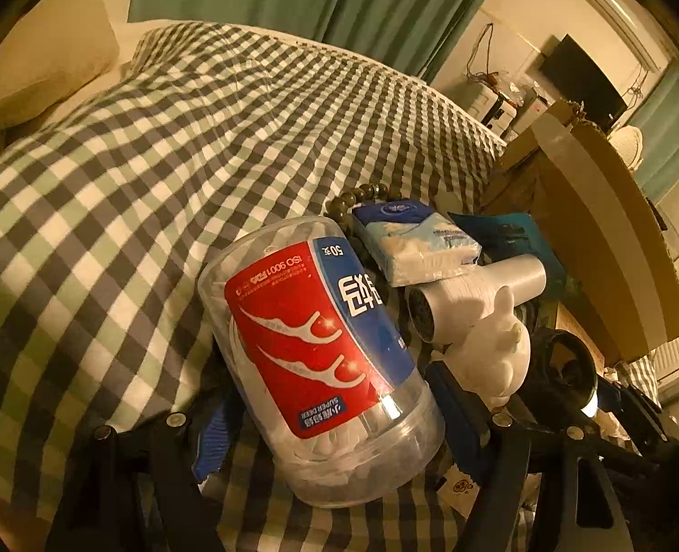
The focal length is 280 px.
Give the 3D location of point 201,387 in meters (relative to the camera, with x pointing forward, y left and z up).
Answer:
(0.097, 0.056, -0.044)

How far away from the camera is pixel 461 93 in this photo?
57.72 inches

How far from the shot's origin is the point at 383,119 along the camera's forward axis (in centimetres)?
28.6

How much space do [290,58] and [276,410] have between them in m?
0.40

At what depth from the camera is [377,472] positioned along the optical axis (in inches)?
2.47

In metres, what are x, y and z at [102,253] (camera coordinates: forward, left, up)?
(0.070, 0.080, 0.009)

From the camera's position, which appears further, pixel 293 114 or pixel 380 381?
pixel 293 114

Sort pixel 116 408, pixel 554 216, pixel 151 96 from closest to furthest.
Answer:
1. pixel 116 408
2. pixel 151 96
3. pixel 554 216

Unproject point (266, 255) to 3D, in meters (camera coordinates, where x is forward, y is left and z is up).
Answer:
(0.080, 0.021, 0.006)

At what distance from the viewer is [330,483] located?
0.204 ft

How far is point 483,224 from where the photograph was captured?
0.17 metres

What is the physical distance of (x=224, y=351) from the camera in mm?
81

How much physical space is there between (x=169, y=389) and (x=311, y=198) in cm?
14.4

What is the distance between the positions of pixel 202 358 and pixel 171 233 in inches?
2.23

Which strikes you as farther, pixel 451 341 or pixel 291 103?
pixel 291 103

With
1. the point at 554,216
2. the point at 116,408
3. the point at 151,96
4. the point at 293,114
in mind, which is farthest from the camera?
the point at 293,114

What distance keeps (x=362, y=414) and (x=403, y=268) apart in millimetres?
80

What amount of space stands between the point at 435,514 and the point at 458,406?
0.09 metres

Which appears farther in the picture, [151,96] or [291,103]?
[291,103]

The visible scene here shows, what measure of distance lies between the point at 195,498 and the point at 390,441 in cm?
5.2

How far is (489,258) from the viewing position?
0.698ft

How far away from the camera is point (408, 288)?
161 millimetres

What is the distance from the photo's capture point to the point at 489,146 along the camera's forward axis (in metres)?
0.37
